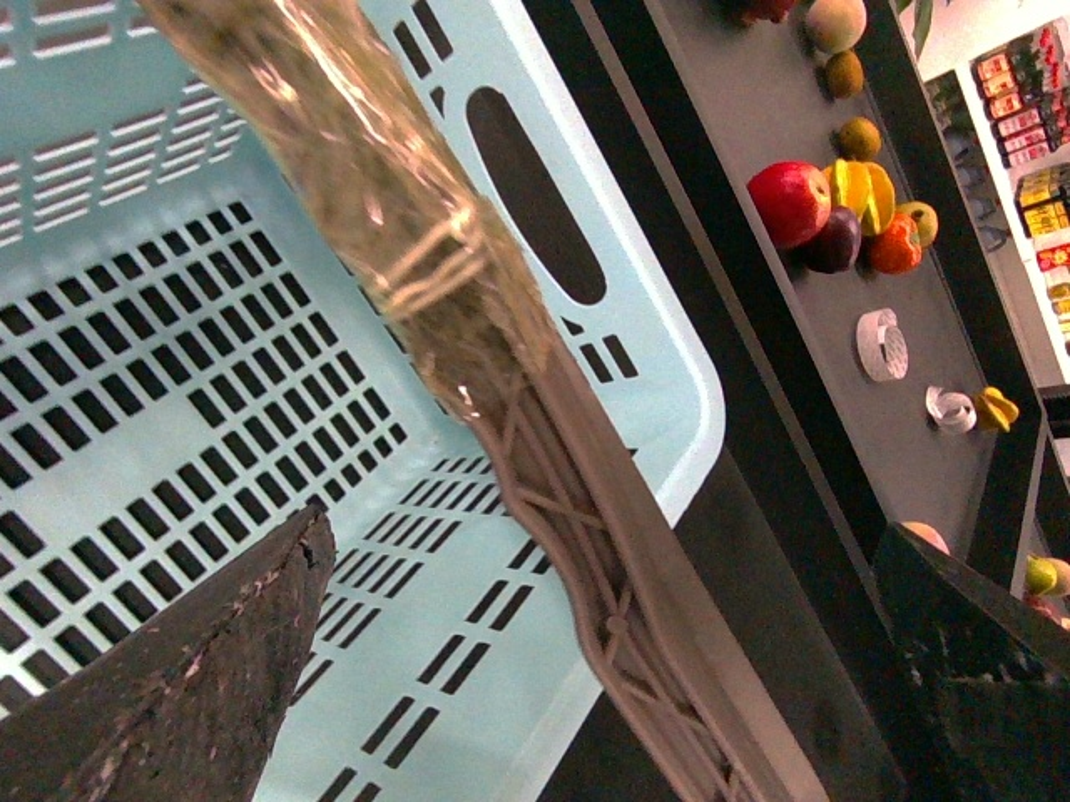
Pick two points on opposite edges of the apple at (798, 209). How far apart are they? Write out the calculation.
True size ≈ 9.6 cm
Edge pixels: (777, 162), (812, 238)
Size in the image = √((812 - 777)² + (238 - 162)²) = 84 px
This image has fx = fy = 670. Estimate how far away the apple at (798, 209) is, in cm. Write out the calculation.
Depth = focal length · true size / size in the image = 670 · 9.6 / 84 = 76.6 cm
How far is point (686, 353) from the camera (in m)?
0.32
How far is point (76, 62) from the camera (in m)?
0.22
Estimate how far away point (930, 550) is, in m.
0.09
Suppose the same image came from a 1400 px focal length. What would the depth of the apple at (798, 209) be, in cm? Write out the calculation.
Depth = focal length · true size / size in the image = 1400 · 9.6 / 84 = 160.0 cm
